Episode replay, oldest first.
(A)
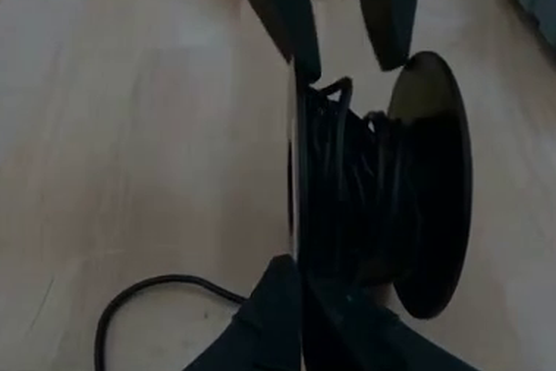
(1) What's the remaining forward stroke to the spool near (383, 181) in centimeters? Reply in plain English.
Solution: That'd be 1.2 cm.
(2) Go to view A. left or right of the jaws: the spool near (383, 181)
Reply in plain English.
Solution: The answer is right.
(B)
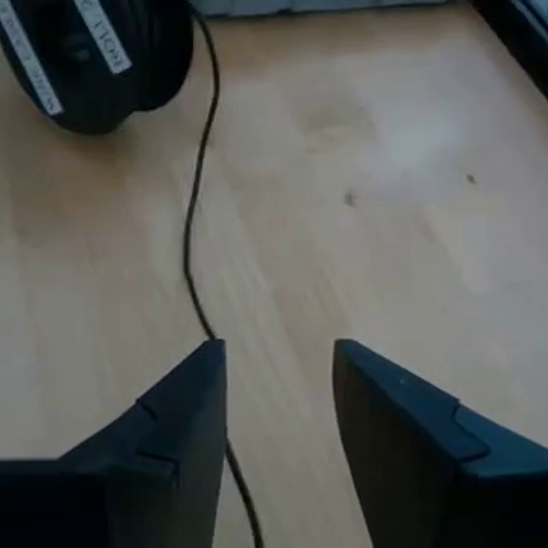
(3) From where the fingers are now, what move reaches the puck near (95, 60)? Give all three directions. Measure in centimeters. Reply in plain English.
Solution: 5.8 cm to the left, 6.6 cm up and 8.8 cm forward in the gripper frame.
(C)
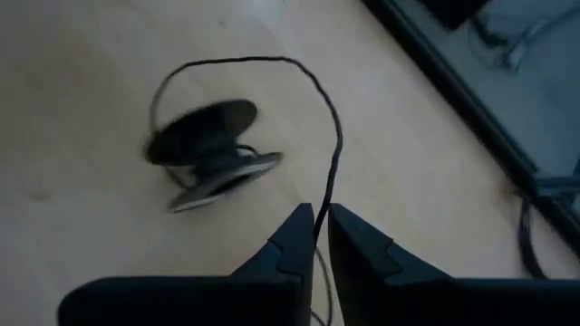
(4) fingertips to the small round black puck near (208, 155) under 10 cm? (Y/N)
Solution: Y
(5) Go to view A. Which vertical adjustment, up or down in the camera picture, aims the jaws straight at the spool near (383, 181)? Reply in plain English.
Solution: Go up.
